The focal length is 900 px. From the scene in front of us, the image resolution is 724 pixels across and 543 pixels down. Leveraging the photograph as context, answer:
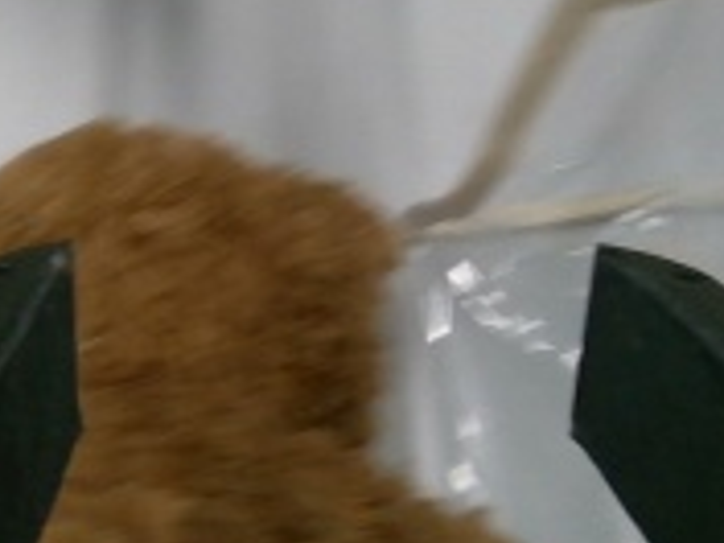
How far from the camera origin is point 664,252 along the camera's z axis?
1.199ft

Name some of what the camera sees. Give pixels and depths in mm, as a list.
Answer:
- bag (516, 380): 335 mm
- bear (174, 364): 202 mm

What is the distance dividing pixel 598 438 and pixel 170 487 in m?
0.119

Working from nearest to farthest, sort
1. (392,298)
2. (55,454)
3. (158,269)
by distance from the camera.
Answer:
(55,454)
(158,269)
(392,298)

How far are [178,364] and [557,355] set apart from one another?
7.03 inches

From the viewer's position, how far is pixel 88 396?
19.6 centimetres

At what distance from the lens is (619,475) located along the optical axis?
9.8 centimetres

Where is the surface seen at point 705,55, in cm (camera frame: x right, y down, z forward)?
(14.7, -9.4, 40.7)

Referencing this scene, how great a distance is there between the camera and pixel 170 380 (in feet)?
0.661

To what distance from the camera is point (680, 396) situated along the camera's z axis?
86 millimetres

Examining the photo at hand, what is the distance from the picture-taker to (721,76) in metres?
0.403

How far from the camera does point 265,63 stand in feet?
1.252

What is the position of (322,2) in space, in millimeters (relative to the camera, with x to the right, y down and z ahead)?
(-18, -121, 398)

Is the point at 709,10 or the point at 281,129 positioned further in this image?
the point at 709,10

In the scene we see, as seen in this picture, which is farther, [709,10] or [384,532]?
[709,10]

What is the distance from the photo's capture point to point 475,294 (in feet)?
1.142

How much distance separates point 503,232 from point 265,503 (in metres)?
0.187

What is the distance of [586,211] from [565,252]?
0.021 meters
